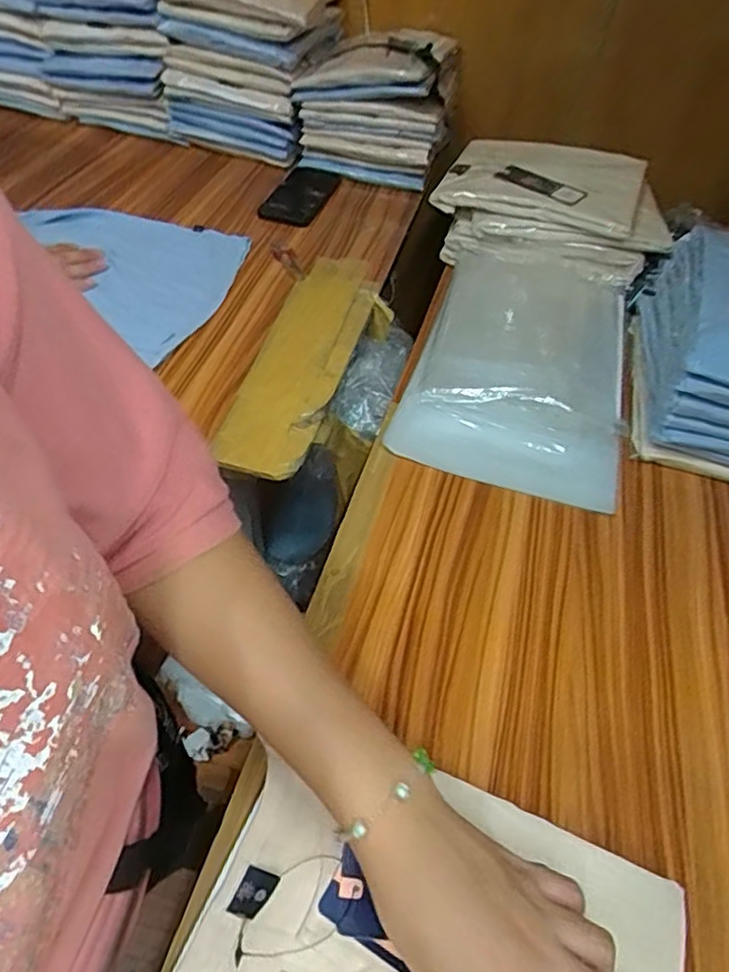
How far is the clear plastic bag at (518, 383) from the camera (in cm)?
71.5
